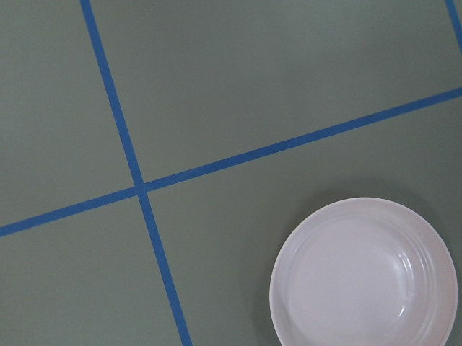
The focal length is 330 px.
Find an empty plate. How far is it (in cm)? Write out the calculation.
Position in the image: (364, 278)
Edges: (272, 271), (455, 271)
Apparent span = 455 - 272 = 183 px
Physical span ≈ 19.7 cm
Distance from the camera = focal length * physical span / apparent span = 330 * 19.7 / 183 = 35.5 cm
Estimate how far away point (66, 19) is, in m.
0.365
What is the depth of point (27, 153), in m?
0.357
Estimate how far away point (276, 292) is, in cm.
34.8
